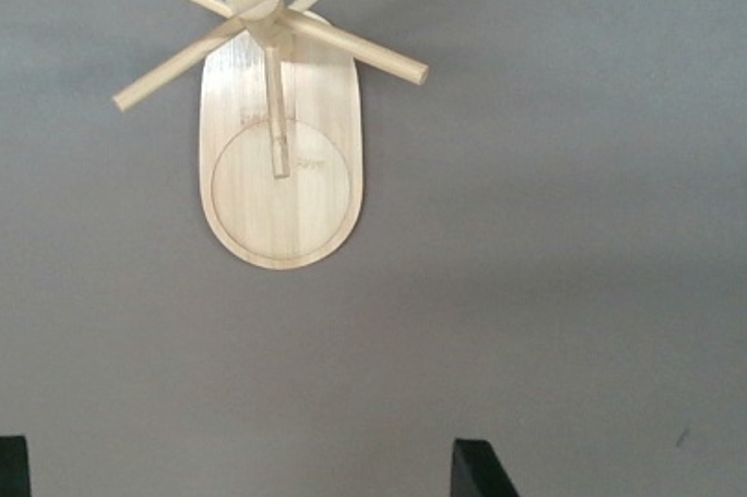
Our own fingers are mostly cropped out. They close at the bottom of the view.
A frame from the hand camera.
The side-to-side move that centers the gripper on the rack at (x=280, y=194) is 5mm to the right.
Ignoring sideways offset, the rack at (x=280, y=194) is ahead of the fingertips along the approach axis by 447mm.
To point straight at the rack at (x=280, y=194), the robot's hand shifts in its camera picture up.
